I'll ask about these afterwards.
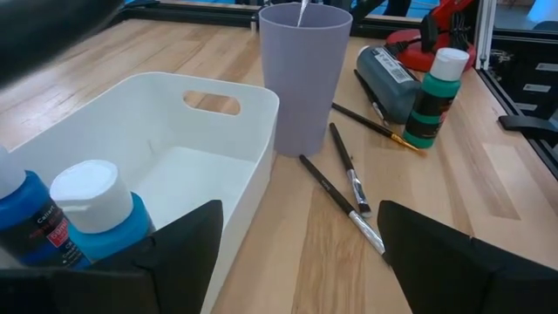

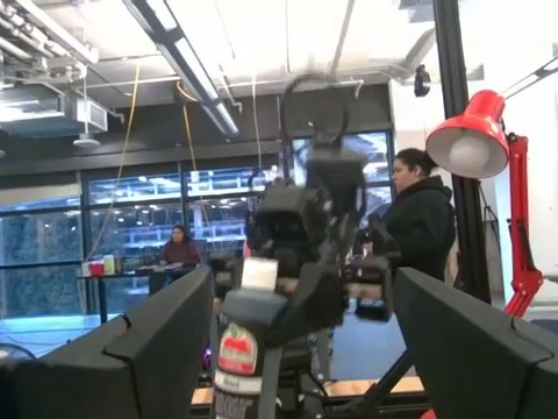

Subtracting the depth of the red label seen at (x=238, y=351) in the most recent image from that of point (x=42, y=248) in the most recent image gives 432.9 cm.
